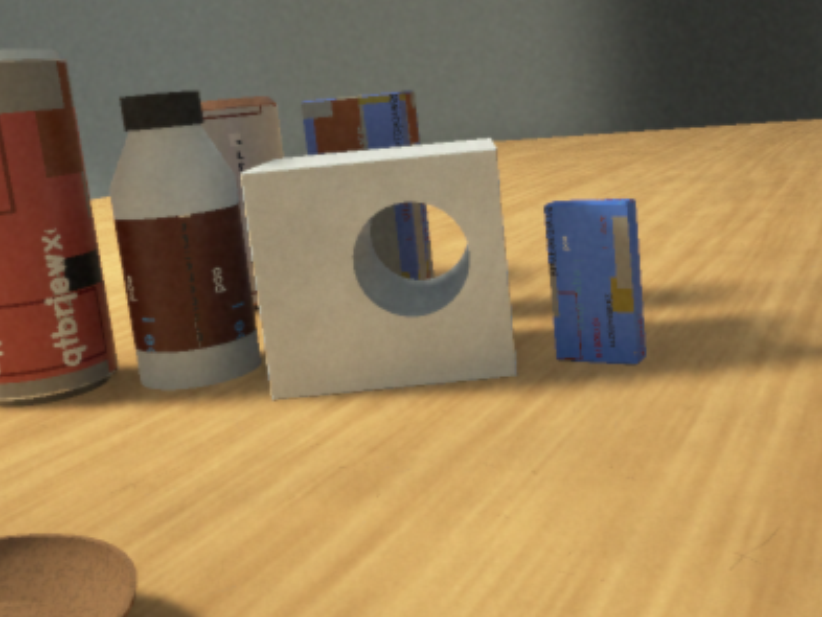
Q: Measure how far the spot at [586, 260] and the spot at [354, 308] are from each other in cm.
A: 9 cm
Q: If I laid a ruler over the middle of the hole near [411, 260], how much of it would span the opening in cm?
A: 4 cm
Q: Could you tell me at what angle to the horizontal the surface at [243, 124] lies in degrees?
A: 90 deg
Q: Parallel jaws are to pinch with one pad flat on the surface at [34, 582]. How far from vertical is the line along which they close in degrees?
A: 38 deg
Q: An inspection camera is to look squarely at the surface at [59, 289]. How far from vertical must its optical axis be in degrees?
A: 90 deg
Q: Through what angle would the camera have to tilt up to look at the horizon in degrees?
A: 13 deg
